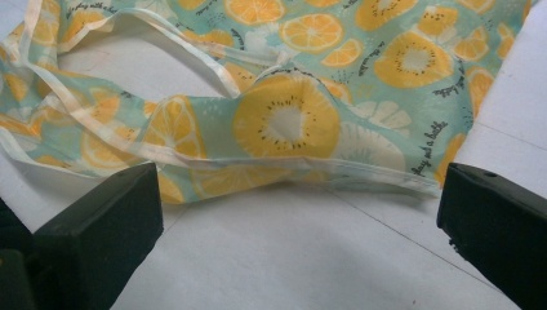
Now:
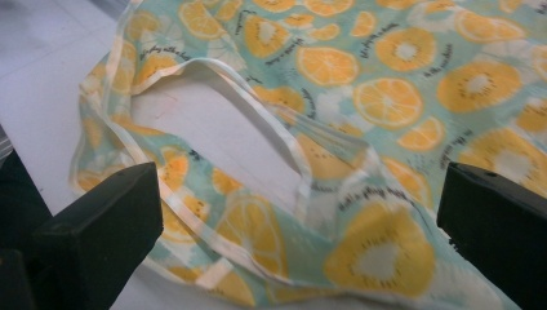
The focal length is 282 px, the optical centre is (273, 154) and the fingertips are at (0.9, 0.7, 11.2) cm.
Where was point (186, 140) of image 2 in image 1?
[118, 84]
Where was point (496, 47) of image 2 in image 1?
out of view
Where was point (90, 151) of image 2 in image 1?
[14, 102]
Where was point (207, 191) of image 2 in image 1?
[138, 120]
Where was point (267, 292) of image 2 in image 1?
[195, 187]
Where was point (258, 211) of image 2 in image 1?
[176, 105]
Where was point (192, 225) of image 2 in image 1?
[122, 147]
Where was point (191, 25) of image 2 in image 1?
out of view
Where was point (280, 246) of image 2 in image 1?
[195, 125]
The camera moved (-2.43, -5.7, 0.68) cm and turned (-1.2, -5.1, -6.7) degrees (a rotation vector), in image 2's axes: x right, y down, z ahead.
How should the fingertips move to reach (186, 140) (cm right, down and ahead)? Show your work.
In image 1: (118, 84)
Lens distortion: small
Corrected for the turn = (118, 84) rotated by (1.2, 5.1, 6.7) degrees = (157, 65)
Parallax in y = 65 - 140 = -75 px
Pixels from centre = 65 - 154 = -89 px
Depth = (focal length × move down - pixels from centre × move ahead) / parallax = (282 × (-5.7) - (-89) × 0.68) / (-75) = (-1607.4 - (-60.52)) / (-75) = -1546.88 / (-75) = 20.6 cm
Right of the camera = (x - centre x) × depth / focal length = (186 - 273) × 20.6 / 282 = -6.4 cm
Down from the camera = (y - centre y) × depth / focal length = (140 - 154) × 20.6 / 282 = -1.0 cm
From the fingertips = (right, down, depth) - fingertips = (-6.4, -1.0, 20.6) - (0.9, 0.7, 11.2) = (-7.3, -1.7, 9.4) cm
Is that point where the fingertips would close? no
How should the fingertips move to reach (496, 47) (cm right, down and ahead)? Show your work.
In image 1: out of view, so can't triangulate
Depth by eye ≈ 19.9 cm
Right of the camera ≈ 15.9 cm
Down from the camera ≈ -7.7 cm
From the fingertips = (right, down, depth) - fingertips = (15.9, -7.7, 19.9) - (0.9, 0.7, 11.2) = (15.0, -8.4, 8.7) cm
Is that point where the fingertips would close? no
